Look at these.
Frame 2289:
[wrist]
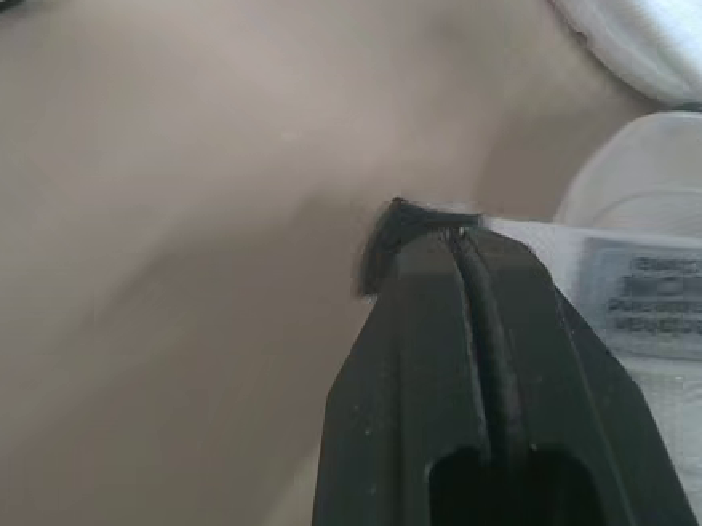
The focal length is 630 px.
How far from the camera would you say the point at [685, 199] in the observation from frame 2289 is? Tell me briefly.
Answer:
I'd estimate 11.1 cm.
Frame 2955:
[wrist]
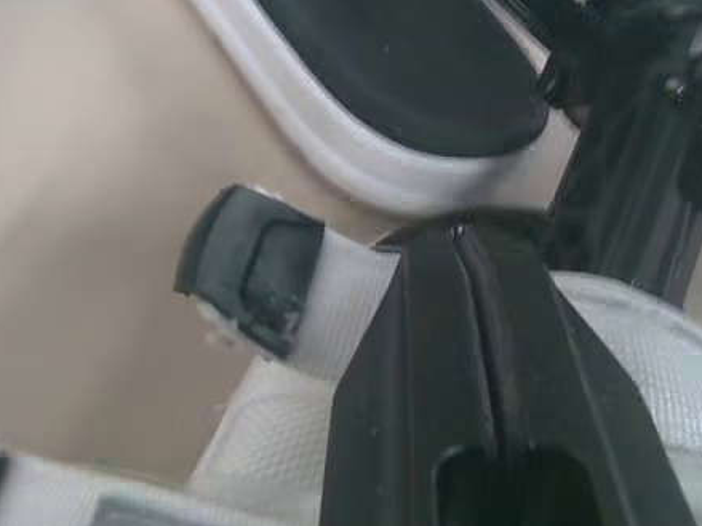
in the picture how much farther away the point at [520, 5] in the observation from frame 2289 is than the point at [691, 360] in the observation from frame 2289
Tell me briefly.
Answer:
Approximately 12.6 cm.
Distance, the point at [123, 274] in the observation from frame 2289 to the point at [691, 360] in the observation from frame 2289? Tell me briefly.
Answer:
The distance is about 9.9 cm.
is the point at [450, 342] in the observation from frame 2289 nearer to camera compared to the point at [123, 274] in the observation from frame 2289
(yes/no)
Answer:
Yes.
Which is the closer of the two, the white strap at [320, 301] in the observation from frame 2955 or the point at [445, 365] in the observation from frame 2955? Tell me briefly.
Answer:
The point at [445, 365] in the observation from frame 2955 is closer to the camera.
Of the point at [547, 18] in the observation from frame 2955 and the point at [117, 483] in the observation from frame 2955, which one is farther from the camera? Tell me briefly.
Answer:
The point at [547, 18] in the observation from frame 2955 is deeper.
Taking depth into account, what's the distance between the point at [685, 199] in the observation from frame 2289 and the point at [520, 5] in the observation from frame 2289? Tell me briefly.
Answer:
About 11.7 cm, straight-line.
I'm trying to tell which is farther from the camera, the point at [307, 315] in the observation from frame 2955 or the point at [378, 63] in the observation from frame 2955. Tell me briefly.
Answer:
It would be the point at [378, 63] in the observation from frame 2955.
